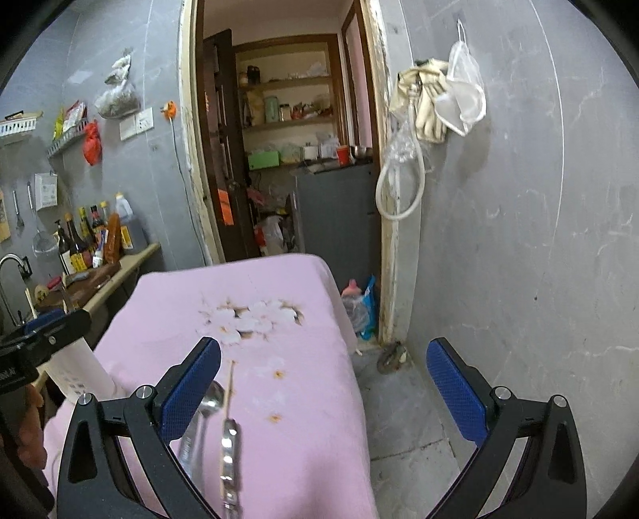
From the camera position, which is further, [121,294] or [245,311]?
[121,294]

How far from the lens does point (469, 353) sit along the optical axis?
0.62m

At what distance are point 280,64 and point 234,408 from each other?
236.7 cm

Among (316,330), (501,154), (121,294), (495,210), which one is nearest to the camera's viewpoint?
(316,330)

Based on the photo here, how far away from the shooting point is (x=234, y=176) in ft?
4.92

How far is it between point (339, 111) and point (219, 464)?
2148 mm

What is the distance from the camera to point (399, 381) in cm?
103.5

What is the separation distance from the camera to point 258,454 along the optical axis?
0.19 meters

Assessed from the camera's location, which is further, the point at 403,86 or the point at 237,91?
the point at 237,91

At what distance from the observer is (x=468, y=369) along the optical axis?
0.08 meters

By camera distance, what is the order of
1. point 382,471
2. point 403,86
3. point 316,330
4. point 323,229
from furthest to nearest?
point 323,229 > point 382,471 > point 403,86 > point 316,330

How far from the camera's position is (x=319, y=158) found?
73.42 inches

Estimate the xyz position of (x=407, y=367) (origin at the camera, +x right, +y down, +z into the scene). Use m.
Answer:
(0.431, 0.482, 1.100)

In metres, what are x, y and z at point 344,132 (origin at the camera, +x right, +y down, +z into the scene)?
(0.185, -1.112, 1.765)

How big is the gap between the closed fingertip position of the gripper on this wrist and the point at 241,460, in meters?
0.18

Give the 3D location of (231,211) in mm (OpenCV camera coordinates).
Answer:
(-592, -387, 1516)

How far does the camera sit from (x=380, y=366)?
3.674ft

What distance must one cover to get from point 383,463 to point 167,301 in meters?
0.91

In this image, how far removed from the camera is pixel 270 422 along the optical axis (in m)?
0.22

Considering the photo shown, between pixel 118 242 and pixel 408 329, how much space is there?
53.63 inches

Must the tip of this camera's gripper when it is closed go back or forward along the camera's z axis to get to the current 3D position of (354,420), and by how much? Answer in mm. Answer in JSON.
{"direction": "forward", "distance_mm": 98}

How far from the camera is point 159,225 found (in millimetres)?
810

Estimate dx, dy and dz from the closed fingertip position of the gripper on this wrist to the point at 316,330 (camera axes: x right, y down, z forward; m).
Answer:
(-0.007, 0.054, 0.231)

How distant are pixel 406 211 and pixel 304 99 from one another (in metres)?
1.64

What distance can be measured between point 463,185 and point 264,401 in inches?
26.82

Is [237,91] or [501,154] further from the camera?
[237,91]

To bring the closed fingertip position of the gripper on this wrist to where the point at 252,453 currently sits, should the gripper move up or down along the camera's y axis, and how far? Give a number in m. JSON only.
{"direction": "down", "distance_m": 0.148}
